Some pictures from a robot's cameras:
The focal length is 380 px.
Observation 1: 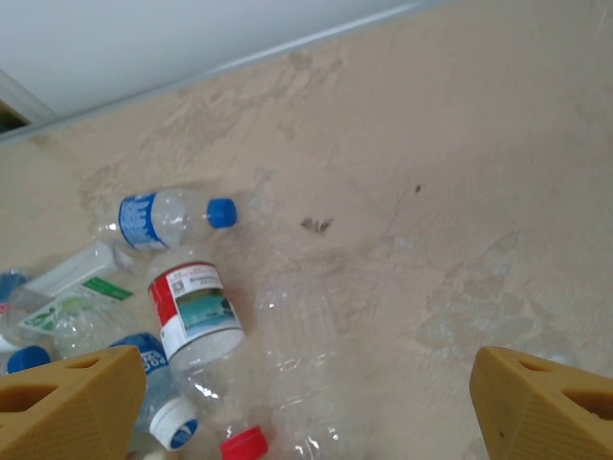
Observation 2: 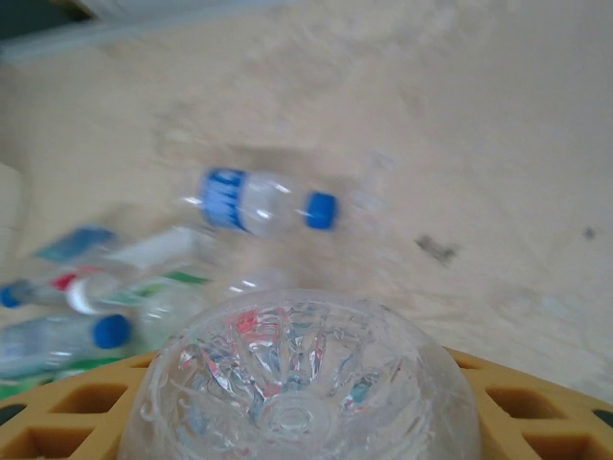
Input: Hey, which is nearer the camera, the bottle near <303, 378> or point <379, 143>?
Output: The bottle near <303, 378>
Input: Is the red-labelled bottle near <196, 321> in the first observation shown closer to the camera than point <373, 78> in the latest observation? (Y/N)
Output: Y
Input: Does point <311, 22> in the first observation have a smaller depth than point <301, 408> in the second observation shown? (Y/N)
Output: N
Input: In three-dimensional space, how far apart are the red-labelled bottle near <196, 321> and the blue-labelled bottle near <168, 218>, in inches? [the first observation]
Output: 5.1 inches
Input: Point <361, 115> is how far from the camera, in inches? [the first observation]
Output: 16.1 inches
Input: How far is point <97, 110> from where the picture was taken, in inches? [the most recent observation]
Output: 20.1 inches
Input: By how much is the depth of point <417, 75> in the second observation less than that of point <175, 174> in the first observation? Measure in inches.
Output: 5.1 inches
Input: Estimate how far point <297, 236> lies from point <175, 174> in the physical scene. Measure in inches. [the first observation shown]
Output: 7.8 inches
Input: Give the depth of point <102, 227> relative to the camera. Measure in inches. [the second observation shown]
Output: 16.4 inches
